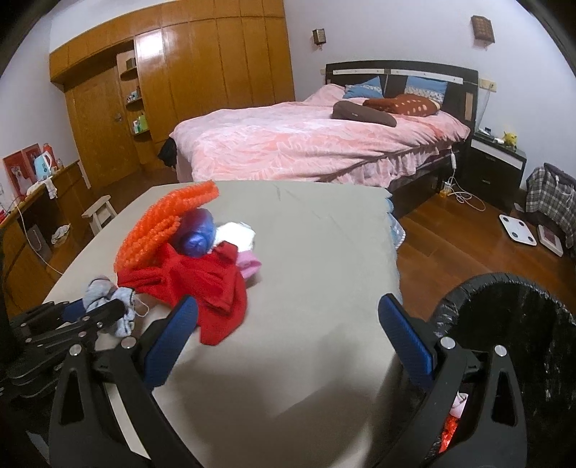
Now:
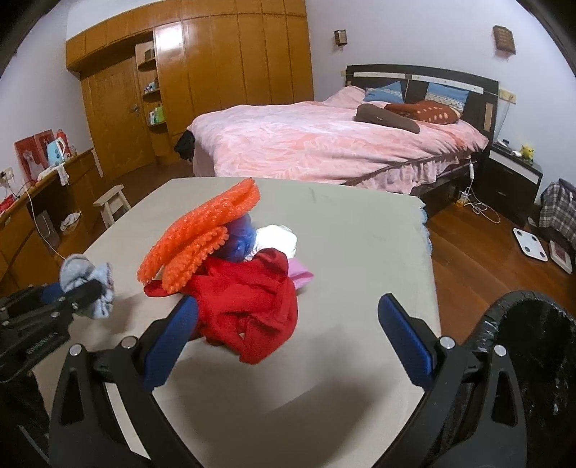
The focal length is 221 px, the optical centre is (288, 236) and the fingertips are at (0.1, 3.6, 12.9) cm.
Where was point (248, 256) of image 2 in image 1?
[209, 251]
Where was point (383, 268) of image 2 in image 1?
[341, 258]
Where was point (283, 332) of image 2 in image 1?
[233, 317]
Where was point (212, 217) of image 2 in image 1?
[163, 208]
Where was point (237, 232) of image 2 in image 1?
[196, 228]
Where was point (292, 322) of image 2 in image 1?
[241, 307]
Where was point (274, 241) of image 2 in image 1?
[230, 236]
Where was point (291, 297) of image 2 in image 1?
[238, 284]
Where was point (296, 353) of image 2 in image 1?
[251, 339]
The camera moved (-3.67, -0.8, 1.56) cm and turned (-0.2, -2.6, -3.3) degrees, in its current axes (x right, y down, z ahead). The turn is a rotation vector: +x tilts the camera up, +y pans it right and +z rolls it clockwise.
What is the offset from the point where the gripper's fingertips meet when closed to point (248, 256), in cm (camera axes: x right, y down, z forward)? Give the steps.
Match in image 1: (209, 251)
Lens distortion: too large to triangulate
Depth: about 21.1 cm
Right of the camera = (x - centre x) * depth / focal length = (248 - 288) * 21.1 / 221 = -3.8 cm
Down from the camera = (y - centre y) * depth / focal length = (256 - 236) * 21.1 / 221 = 1.9 cm
From the fingertips = (right, down, depth) - fingertips = (-3.8, 1.9, 21.1) - (0.1, 3.6, 12.9) = (-3.9, -1.7, 8.2) cm
Would closing now pinch that exact spot? no
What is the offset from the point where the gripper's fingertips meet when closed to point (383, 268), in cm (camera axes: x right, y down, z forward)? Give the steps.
Match in image 1: (341, 258)
Lens distortion: too large to triangulate
Depth: about 22.6 cm
Right of the camera: about 10.5 cm
Down from the camera: about 3.6 cm
From the fingertips = (right, down, depth) - fingertips = (10.5, 3.6, 22.6) - (0.1, 3.6, 12.9) = (10.4, 0.0, 9.7) cm
Would closing now pinch that exact spot? no
